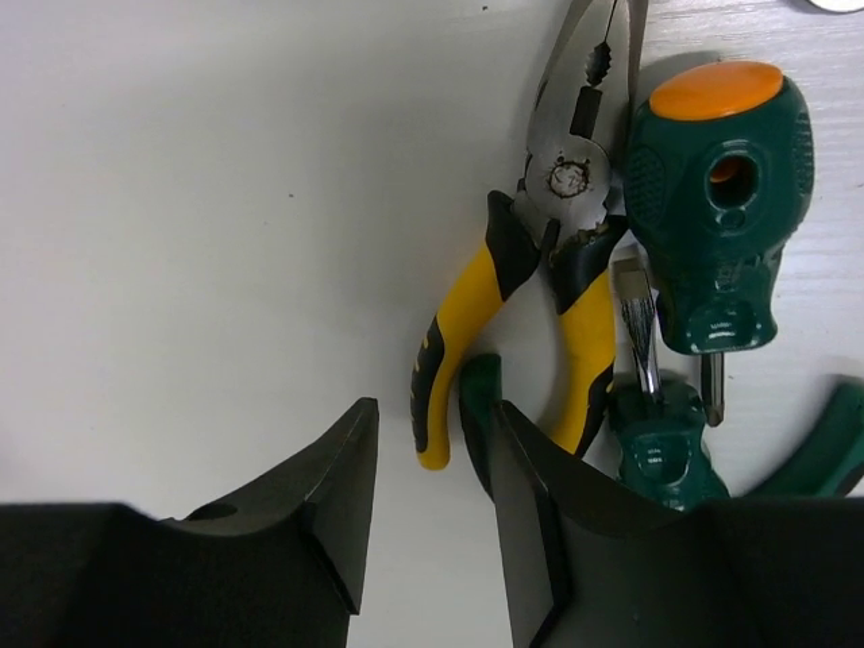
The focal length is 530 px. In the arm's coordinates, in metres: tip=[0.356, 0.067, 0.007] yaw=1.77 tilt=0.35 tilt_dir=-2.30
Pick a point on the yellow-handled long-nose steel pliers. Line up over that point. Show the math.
Yellow-handled long-nose steel pliers: pixel (577, 131)
Spot straight below the gripper: (437, 389)
Error right in the picture ≈ 0.030 m
Error up in the picture ≈ 0.073 m
Picture right, in the arm's axes = (cos(yaw), sin(yaw)) = (cos(1.77), sin(1.77)) = (-0.198, 0.980)
Picture up, in the arm's axes = (-sin(yaw), cos(yaw)) = (-0.980, -0.198)
Move = error right · picture right + error up · picture up = 0.030 · (-0.198, 0.980) + 0.073 · (-0.980, -0.198) = (-0.077, 0.015) m
Goal = tip + move = (0.356, 0.067) + (-0.077, 0.015) = (0.279, 0.082) m
Length of the move = √((-0.077)² + 0.015²) = 0.078 m
Lined up before the move (within 0.02 m)? 0.078 ≥ 0.02, so no
